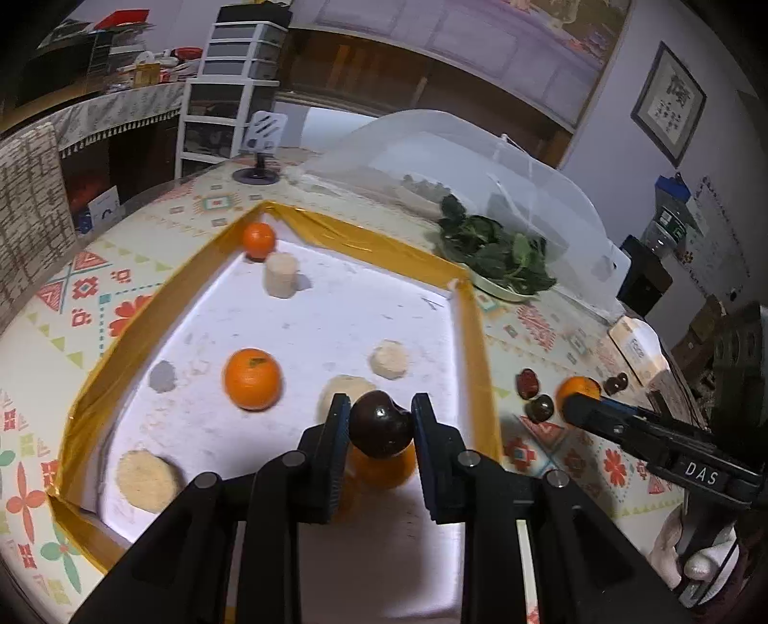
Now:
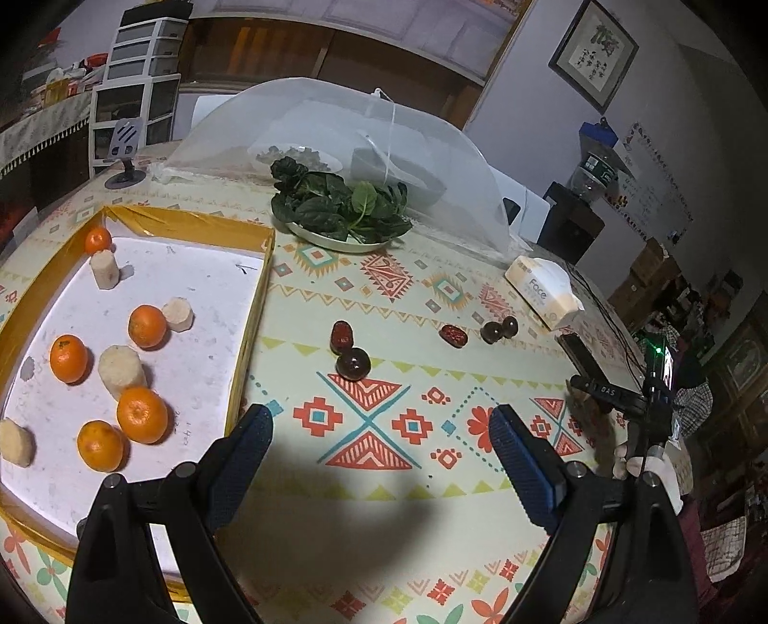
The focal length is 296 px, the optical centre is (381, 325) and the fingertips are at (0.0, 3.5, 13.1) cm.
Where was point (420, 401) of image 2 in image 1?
[577, 442]
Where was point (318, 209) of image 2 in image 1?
[492, 256]
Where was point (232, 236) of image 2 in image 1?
[420, 268]
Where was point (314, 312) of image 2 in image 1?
[499, 357]
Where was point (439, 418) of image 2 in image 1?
[589, 457]
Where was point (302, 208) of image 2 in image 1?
[481, 252]
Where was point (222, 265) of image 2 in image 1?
[409, 296]
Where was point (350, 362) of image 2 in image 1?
[542, 407]
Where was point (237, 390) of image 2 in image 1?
[491, 433]
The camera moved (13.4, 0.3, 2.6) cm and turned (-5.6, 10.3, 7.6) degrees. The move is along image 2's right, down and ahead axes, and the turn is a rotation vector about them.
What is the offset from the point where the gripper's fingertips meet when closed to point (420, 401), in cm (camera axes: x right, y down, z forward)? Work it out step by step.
In image 1: (577, 442)
Lens distortion: too large to triangulate
Estimated depth ≈ 25.6 cm
Right of the camera ≈ 3.4 cm
Down from the camera ≈ 6.8 cm
From the fingertips = (right, down, depth) - fingertips = (3.4, 6.8, 25.6) - (0.0, 3.5, 13.1) = (3.4, 3.3, 12.5) cm
If I closed now, would that point be between the fingertips? no
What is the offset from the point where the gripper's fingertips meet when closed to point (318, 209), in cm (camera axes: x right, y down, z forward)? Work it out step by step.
In image 1: (492, 256)
Lens distortion: too large to triangulate
Estimated depth ≈ 32.1 cm
Right of the camera ≈ -7.4 cm
Down from the camera ≈ -13.6 cm
From the fingertips = (right, down, depth) - fingertips = (-7.4, -13.6, 32.1) - (0.0, 3.5, 13.1) = (-7.4, -17.1, 19.0) cm
If I closed now, would that point be between the fingertips? no
